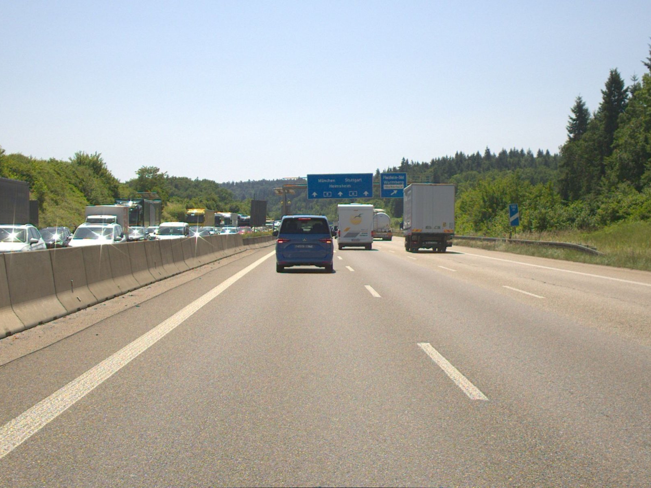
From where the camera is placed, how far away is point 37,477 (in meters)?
8.39

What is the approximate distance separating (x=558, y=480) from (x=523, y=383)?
5244mm

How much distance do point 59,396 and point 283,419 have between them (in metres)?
2.47

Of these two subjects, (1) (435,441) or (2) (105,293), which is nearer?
(1) (435,441)

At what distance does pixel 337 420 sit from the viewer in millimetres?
10883

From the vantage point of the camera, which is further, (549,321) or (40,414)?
(549,321)

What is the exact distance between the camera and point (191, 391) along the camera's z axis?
42.0ft

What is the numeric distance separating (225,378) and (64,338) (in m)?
5.30

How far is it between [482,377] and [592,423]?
3.34 metres

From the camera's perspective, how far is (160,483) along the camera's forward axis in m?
8.18

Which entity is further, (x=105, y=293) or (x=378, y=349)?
(x=105, y=293)

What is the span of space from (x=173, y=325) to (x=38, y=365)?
18.9ft

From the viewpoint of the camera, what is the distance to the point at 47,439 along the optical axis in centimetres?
983

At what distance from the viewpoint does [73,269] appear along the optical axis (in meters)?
24.6

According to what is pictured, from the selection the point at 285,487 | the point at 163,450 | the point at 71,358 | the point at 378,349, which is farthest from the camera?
the point at 378,349

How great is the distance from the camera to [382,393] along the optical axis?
12612mm

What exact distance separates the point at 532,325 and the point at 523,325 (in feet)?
0.48

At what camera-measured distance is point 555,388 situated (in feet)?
43.1

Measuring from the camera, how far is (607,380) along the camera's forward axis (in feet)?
45.5

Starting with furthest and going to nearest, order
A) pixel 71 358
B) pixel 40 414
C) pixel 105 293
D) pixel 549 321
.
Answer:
pixel 105 293, pixel 549 321, pixel 71 358, pixel 40 414

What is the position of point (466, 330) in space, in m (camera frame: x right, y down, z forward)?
(2.04, 1.24, 20.14)

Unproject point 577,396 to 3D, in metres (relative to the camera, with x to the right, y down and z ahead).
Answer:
(2.26, 1.35, 12.51)

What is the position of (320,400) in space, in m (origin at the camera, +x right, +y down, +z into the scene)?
(-0.04, 1.36, 12.21)
